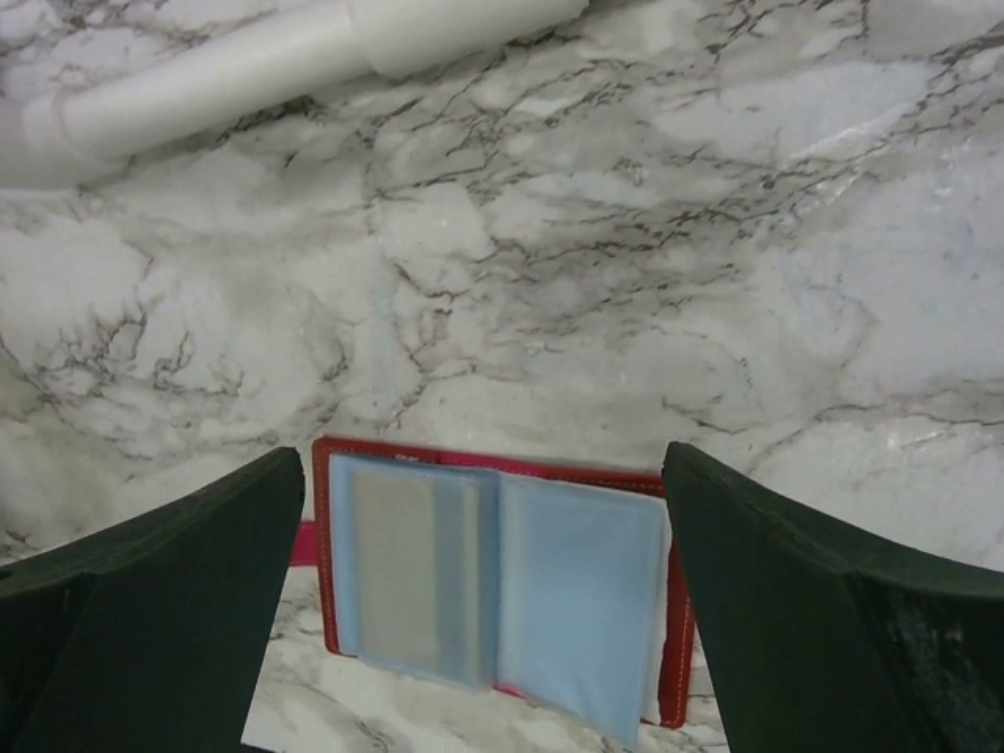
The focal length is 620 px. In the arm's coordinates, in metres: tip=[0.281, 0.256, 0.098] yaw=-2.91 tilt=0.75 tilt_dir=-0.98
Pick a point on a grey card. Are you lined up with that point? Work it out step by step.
Grey card: pixel (396, 570)
Where the gripper would land if lowered straight down: (560, 393)
Offset right in the picture ≈ -0.067 m
Offset up in the picture ≈ -0.076 m
Picture right, in the arm's axes = (cos(yaw), sin(yaw)) = (cos(-2.91), sin(-2.91)) = (-0.973, -0.230)
Picture up, in the arm's axes = (-sin(yaw), cos(yaw)) = (0.230, -0.973)
Move = offset right × picture right + offset up × picture up = -0.067 × (-0.973, -0.230) + (-0.076) × (0.230, -0.973) = (0.048, 0.089) m
Goal = tip + move = (0.281, 0.256) + (0.048, 0.089) = (0.329, 0.345) m
Distance to move = √(0.048² + 0.089²) = 0.101 m
Lined up (within 0.02 m)? 0.101 ≥ 0.02, so no
